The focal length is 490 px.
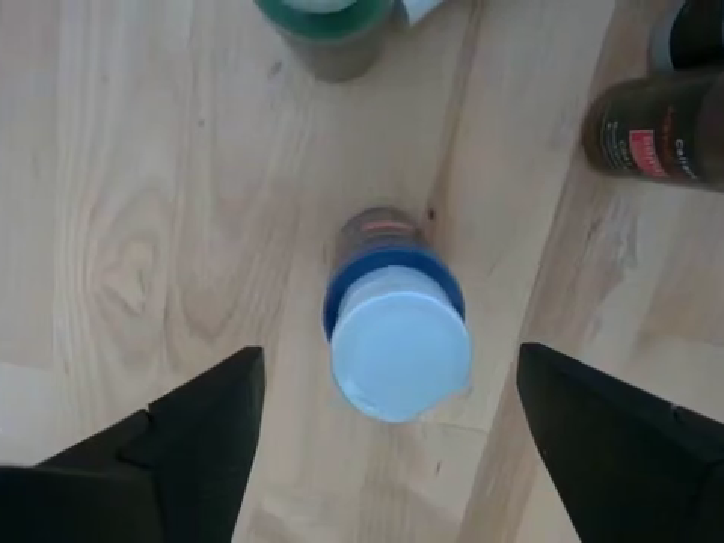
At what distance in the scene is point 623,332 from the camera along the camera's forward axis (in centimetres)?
18.5

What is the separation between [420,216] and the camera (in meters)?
0.174

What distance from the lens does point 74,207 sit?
0.173m

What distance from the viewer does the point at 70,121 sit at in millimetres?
165

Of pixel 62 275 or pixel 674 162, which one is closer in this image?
pixel 674 162

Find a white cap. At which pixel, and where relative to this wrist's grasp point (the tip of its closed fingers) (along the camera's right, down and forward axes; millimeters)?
(398, 328), offset (0, -11, -25)

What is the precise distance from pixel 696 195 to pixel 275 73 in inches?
5.91

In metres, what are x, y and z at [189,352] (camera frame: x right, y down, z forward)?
(-0.068, 0.032, 0.188)

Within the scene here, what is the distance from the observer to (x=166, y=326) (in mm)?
185

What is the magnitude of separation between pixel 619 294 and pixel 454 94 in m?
0.094

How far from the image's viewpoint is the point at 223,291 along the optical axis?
0.182 m

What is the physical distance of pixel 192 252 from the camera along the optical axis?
6.99 inches

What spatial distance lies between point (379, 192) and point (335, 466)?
11.4 cm

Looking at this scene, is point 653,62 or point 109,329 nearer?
point 653,62

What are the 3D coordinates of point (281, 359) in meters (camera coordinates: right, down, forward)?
(-0.032, 0.034, 0.189)

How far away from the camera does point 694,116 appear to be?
0.118 metres

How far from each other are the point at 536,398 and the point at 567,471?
0.049 feet
